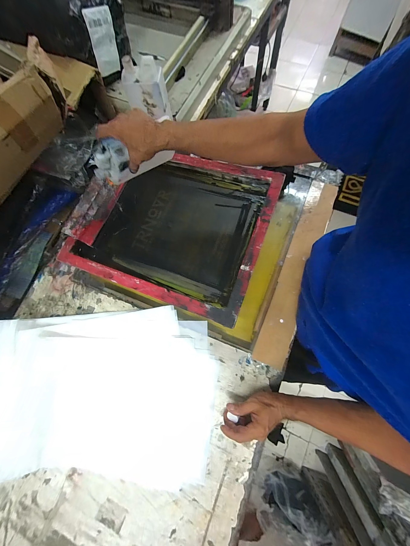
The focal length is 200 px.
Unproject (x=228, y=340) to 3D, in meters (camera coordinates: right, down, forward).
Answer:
(0.060, 0.170, 0.514)

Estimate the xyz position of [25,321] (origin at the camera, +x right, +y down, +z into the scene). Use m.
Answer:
(-0.434, 0.118, 0.494)

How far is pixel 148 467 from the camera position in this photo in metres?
0.45

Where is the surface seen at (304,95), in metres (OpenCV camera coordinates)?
(0.838, -1.490, 1.711)

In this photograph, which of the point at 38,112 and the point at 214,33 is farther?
the point at 214,33

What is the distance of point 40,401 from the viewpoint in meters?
0.44

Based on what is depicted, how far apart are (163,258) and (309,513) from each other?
1162 mm

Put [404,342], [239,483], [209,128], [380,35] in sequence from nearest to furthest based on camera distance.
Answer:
[404,342] < [209,128] < [239,483] < [380,35]

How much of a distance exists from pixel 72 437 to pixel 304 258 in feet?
2.26

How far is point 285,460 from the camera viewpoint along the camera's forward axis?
106.0 cm

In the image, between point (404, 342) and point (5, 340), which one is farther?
point (5, 340)

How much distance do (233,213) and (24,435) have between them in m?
0.67

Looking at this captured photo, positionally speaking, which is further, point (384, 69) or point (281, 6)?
point (281, 6)

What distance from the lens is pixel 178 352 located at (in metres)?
0.51

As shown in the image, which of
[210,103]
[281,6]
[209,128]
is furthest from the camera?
[281,6]

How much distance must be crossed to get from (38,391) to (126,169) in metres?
0.53

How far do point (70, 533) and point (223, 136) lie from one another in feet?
2.83

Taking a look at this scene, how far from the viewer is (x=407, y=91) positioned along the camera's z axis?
0.18 metres

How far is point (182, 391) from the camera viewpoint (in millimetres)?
495

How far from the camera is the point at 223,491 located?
434 millimetres

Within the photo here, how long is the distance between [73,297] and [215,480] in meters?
0.56

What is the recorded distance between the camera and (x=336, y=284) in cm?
28.3

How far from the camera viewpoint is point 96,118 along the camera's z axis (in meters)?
0.75
